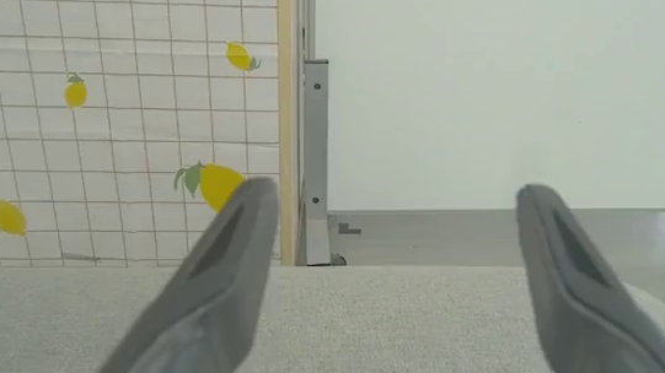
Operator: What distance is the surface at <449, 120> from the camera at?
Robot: 108.6 cm, roughly.
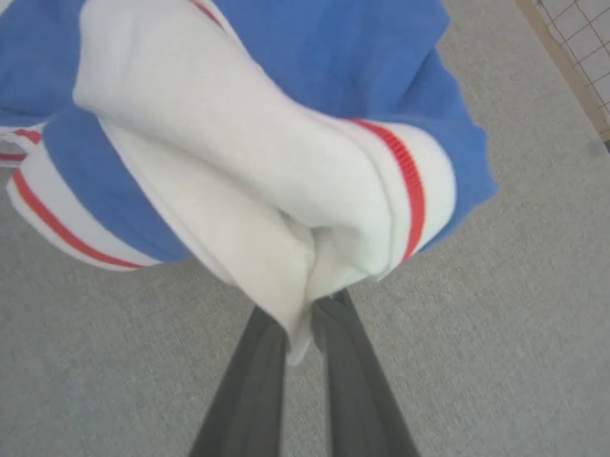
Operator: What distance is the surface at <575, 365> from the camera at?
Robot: 19.8 cm, roughly.
